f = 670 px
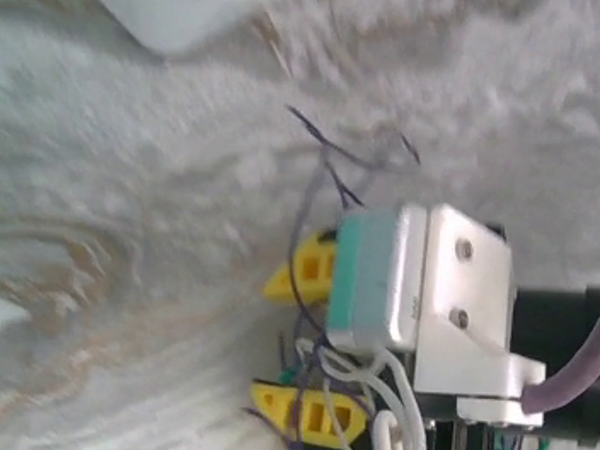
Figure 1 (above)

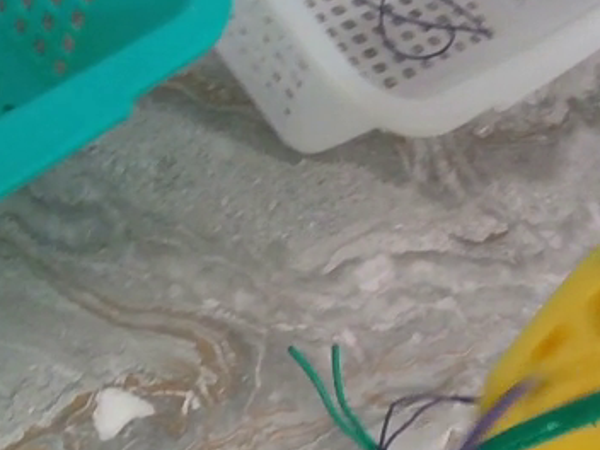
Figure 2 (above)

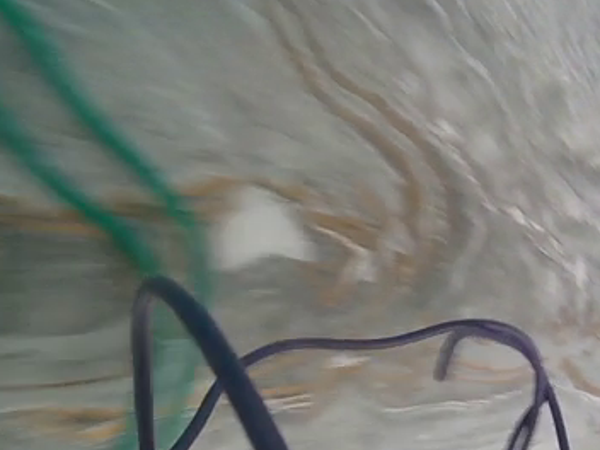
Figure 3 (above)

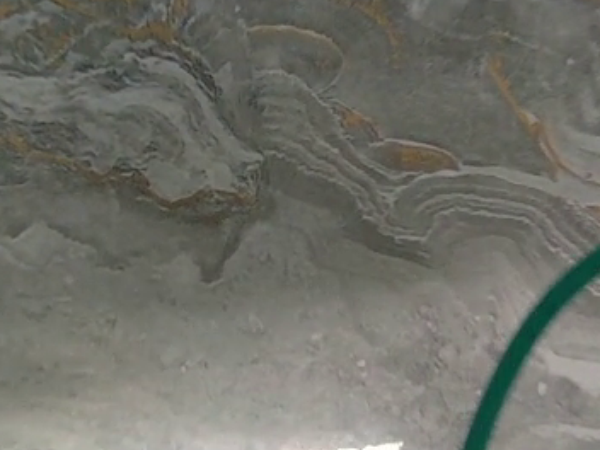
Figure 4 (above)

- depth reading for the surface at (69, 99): 11.2 centimetres.
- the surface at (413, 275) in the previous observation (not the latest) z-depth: 16.7 centimetres.
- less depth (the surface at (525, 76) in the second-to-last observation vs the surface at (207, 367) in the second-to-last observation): The surface at (207, 367) in the second-to-last observation.
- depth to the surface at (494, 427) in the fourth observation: 13.4 centimetres.
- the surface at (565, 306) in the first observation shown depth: 22.5 centimetres.
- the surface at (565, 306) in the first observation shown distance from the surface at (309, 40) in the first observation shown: 22.1 centimetres.
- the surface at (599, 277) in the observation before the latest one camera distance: 19.8 centimetres.
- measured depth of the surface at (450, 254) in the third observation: 17.2 centimetres.
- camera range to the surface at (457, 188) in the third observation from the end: 36.6 centimetres.
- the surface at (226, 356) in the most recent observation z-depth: 12.2 centimetres.
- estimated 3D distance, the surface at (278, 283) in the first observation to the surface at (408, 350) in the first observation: 13.3 centimetres.
